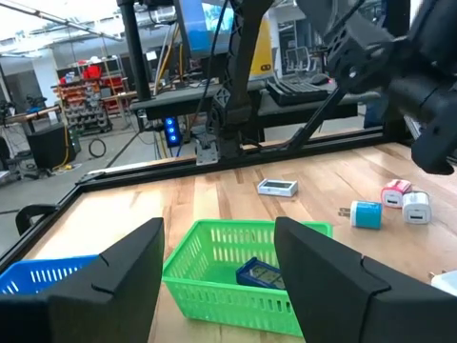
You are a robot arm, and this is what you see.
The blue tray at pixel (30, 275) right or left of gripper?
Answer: left
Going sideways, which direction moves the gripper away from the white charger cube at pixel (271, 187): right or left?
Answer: left
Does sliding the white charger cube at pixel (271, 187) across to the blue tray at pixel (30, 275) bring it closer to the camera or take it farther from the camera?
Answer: closer
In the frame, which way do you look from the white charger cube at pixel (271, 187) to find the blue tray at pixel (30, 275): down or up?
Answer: down
